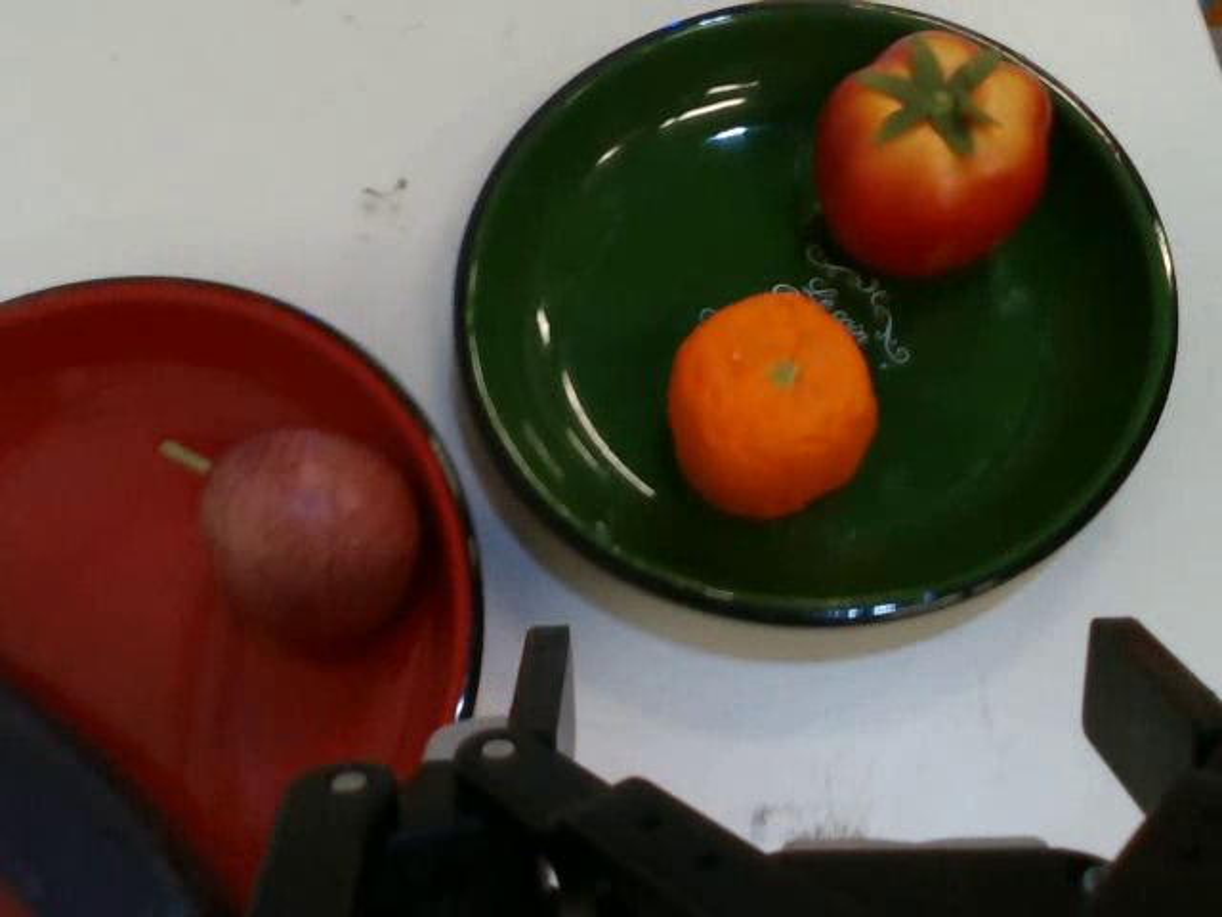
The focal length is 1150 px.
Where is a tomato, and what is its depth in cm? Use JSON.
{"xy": [932, 153], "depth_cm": 34.9}
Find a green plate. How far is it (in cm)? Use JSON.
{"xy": [575, 383], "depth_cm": 39.3}
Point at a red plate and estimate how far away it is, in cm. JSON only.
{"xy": [77, 553], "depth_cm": 38.5}
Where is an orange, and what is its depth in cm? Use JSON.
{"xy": [774, 402], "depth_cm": 33.3}
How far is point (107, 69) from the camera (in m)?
0.47
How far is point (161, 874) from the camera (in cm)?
30.9
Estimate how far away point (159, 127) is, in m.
0.45
